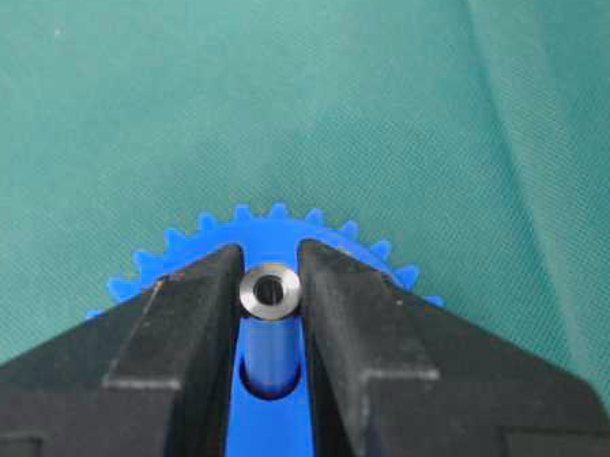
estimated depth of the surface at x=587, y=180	248 mm
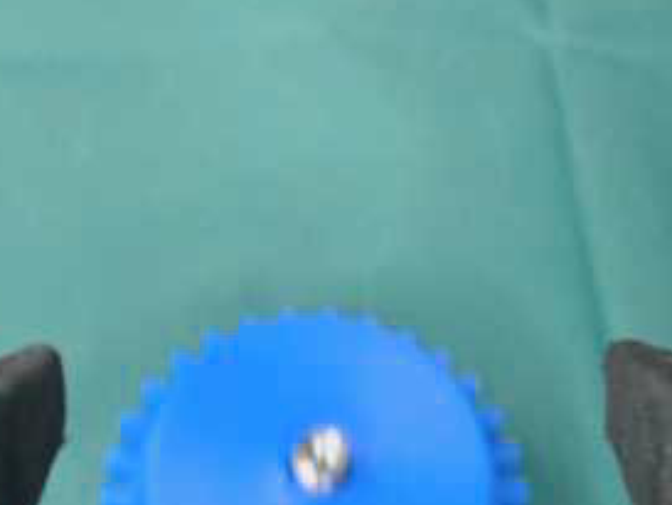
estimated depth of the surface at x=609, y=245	421 mm
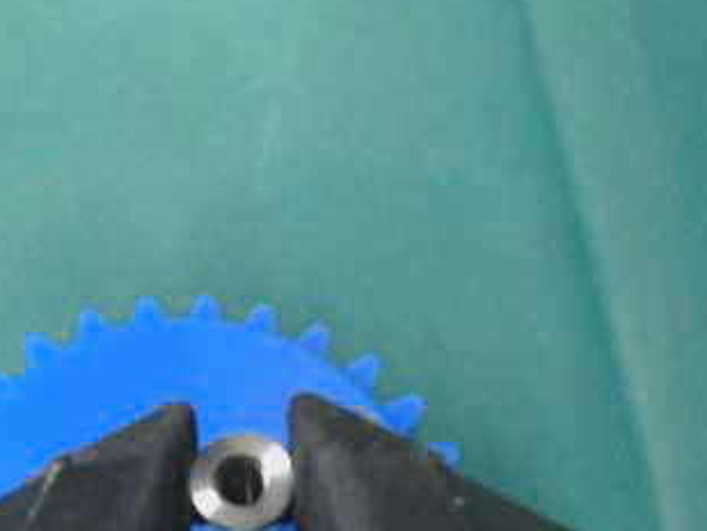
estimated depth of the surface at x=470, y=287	285 mm
